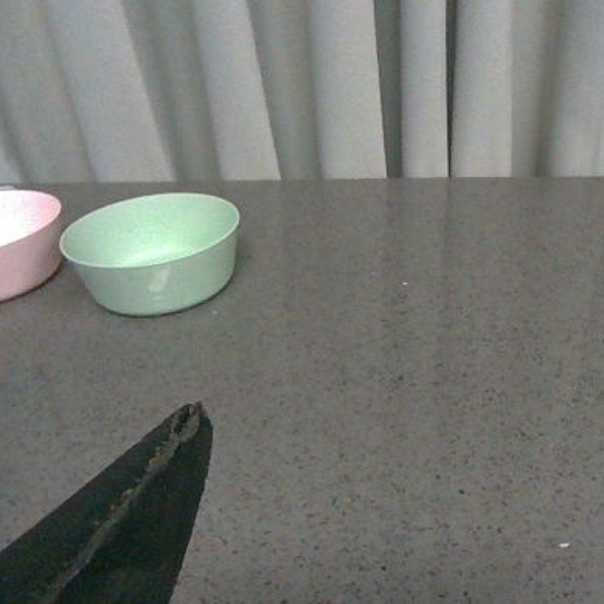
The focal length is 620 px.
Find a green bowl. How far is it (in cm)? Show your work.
Location: (183, 258)
Edge pixels: (76, 267), (234, 241)
Apparent span = √((234 − 76)² + (267 − 241)²) = 160 px
Physical span ≈ 9.9 cm
Distance = focal length × physical span ÷ apparent span = 620 × 9.9 ÷ 160 = 38.4 cm
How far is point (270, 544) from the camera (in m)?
0.26
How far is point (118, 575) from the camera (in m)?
0.07
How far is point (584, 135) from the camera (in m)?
0.62
